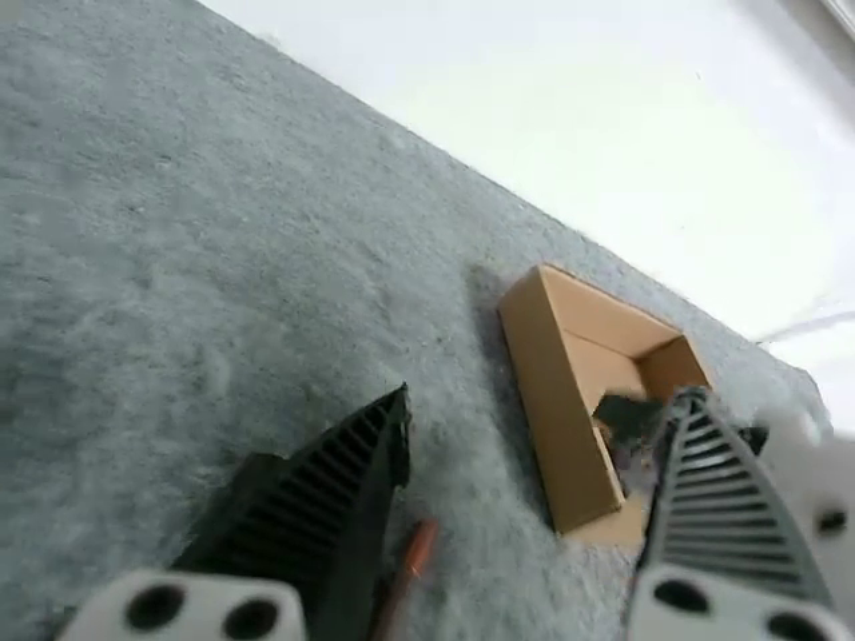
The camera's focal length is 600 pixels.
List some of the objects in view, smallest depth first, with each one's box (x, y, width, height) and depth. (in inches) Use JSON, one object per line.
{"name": "red pen", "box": [370, 518, 68, 123], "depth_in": 8.8}
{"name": "cardboard box", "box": [500, 264, 209, 281], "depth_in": 15.9}

